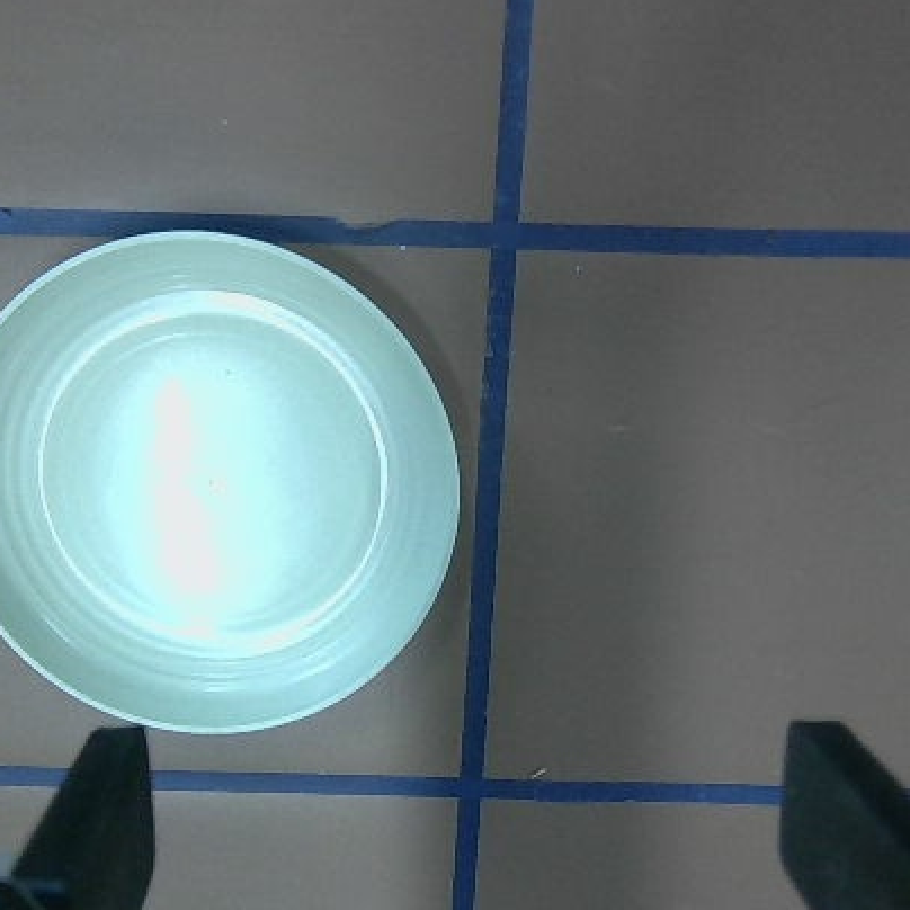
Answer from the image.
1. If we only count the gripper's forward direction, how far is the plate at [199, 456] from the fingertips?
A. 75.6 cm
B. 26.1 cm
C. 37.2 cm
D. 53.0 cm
B. 26.1 cm
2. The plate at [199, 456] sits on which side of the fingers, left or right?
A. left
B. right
A. left
